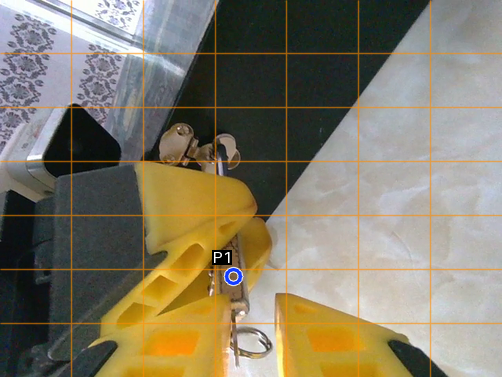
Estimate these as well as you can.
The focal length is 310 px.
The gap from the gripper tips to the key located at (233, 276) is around 0.012 m.
